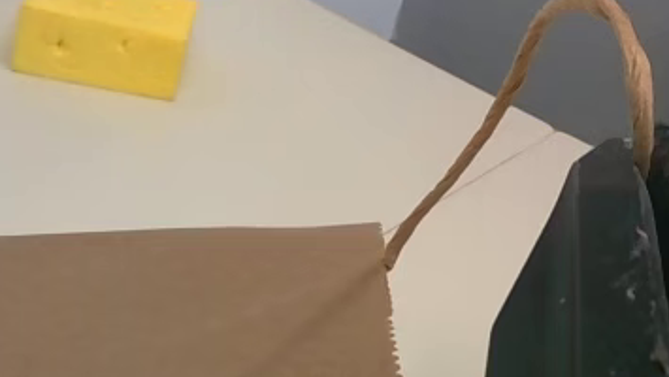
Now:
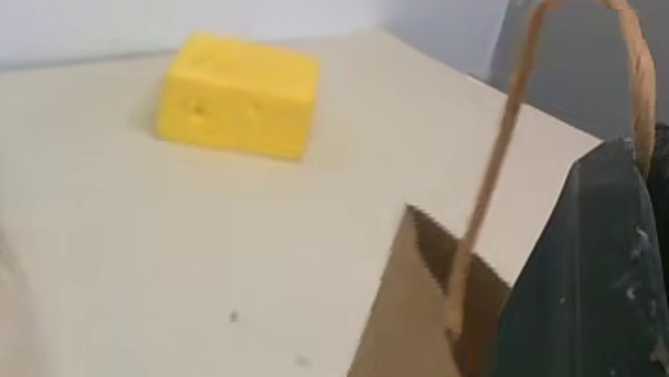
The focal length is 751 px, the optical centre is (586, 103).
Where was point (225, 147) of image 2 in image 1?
[89, 84]
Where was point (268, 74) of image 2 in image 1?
[139, 11]
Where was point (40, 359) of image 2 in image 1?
out of view
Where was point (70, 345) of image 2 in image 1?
out of view
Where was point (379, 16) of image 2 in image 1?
out of view
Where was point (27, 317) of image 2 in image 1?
out of view
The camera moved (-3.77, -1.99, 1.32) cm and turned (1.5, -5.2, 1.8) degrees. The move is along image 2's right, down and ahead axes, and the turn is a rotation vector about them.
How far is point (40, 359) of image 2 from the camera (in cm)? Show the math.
In image 1: out of view, so can't triangulate
Estimated depth ≈ 31.5 cm
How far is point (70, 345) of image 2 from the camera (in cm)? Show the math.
In image 1: out of view, so can't triangulate
Estimated depth ≈ 32.6 cm
